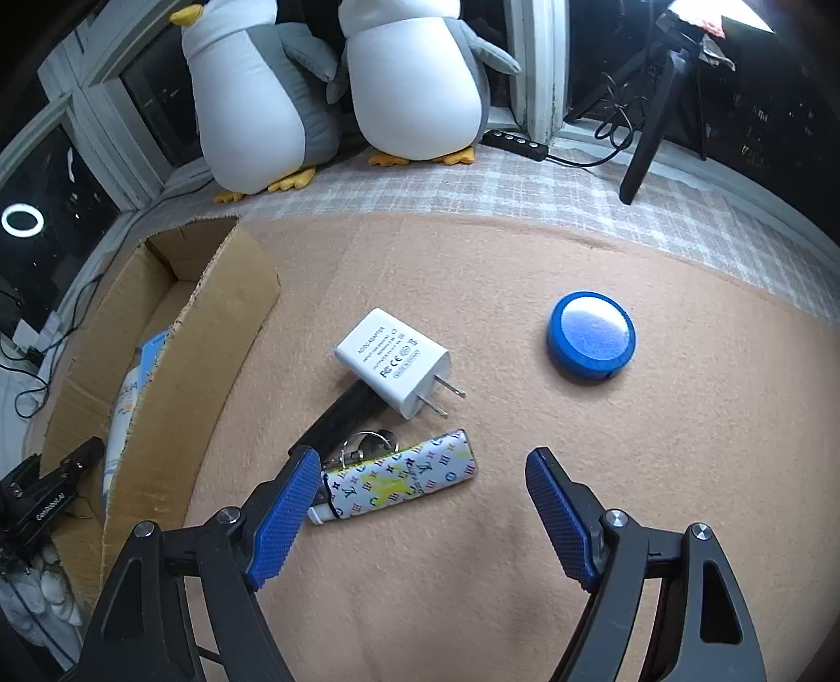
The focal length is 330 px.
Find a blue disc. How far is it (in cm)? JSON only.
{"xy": [590, 330], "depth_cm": 14.9}
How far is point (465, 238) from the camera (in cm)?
20.7
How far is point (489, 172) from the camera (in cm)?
24.5
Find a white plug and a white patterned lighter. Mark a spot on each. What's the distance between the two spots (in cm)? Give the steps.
White plug: pixel (400, 363), depth ≈ 14.6 cm
White patterned lighter: pixel (439, 462), depth ≈ 13.2 cm
Offset in the image plane ≈ 4.5 cm
Depth offset = 14.6 - 13.2 = 1.4 cm
Straight-line distance = sqrt(offset in the image plane^2 + depth offset^2) = sqrt(4.5^2 + 1.4^2) = 4.7 cm
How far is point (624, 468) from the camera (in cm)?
12.8
